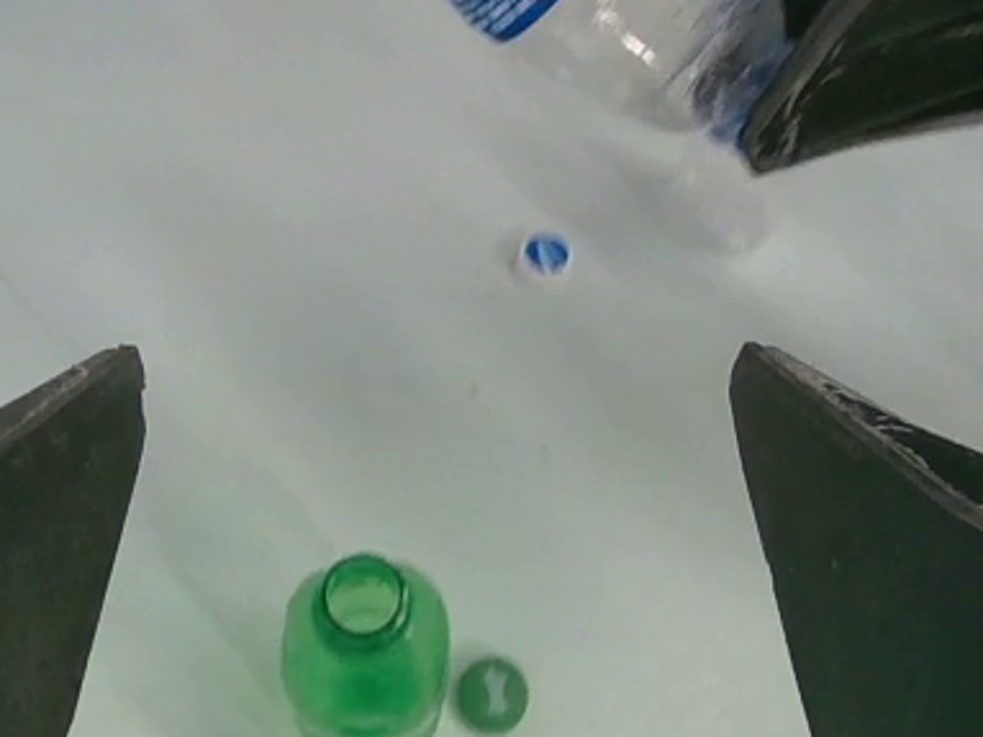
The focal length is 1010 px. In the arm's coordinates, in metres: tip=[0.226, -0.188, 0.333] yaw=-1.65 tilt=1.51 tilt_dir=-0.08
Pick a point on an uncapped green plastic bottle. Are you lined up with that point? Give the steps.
Uncapped green plastic bottle: pixel (368, 663)
Spot straight below the gripper: (424, 703)
Error right in the image ≈ -0.017 m
Error up in the image ≈ 0.004 m
Image right, in the arm's axes = (cos(yaw), sin(yaw)) = (cos(-1.65), sin(-1.65)) = (-0.079, -0.997)
Image up, in the arm's axes = (-sin(yaw), cos(yaw)) = (0.997, -0.079)
Move = error right × image right + error up × image up = -0.017 × (-0.079, -0.997) + 0.004 × (0.997, -0.079) = (0.005, 0.017) m
New position = tip + move = (0.226, -0.188) + (0.005, 0.017) = (0.231, -0.171) m
Length of the move = √(0.005² + 0.017²) = 0.018 m
Lined up (within 0.02 m)? 0.018 < 0.02, so yes
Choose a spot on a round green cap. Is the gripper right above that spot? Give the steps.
Round green cap: pixel (491, 694)
Spot straight below the gripper: (424, 703)
Error right in the image ≈ 0.029 m
Error up in the image ≈ 0.022 m
Image right, in the arm's axes = (cos(yaw), sin(yaw)) = (cos(-1.65), sin(-1.65)) = (-0.079, -0.997)
Image up, in the arm's axes = (-sin(yaw), cos(yaw)) = (0.997, -0.079)
Move = error right × image right + error up × image up = 0.029 × (-0.079, -0.997) + 0.022 × (0.997, -0.079) = (0.020, -0.031) m
New position = tip + move = (0.226, -0.188) + (0.020, -0.031) = (0.246, -0.219) m
Length of the move = √(0.020² + (-0.031)²) = 0.037 m
Lined up (within 0.02 m)? 0.037 ≥ 0.02, so no
